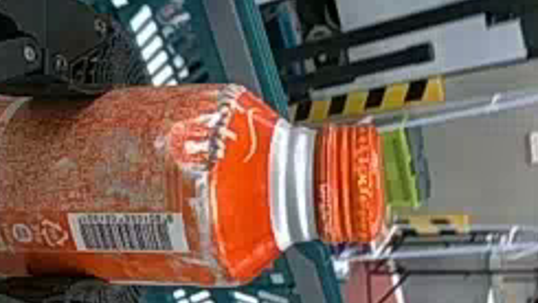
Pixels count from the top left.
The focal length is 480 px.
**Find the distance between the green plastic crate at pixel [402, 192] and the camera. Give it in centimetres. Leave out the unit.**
192.5

